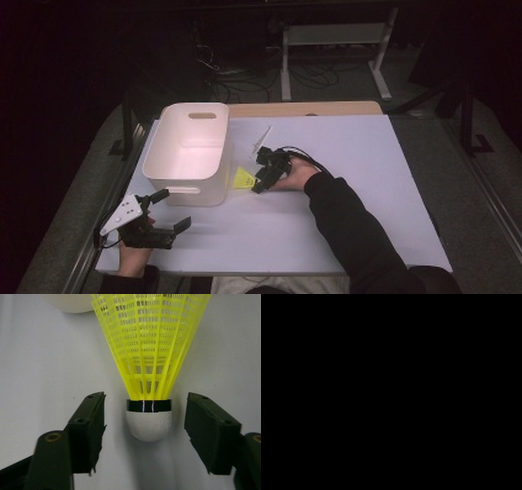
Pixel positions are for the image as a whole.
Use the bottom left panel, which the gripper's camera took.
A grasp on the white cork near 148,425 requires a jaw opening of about 2.3 cm.
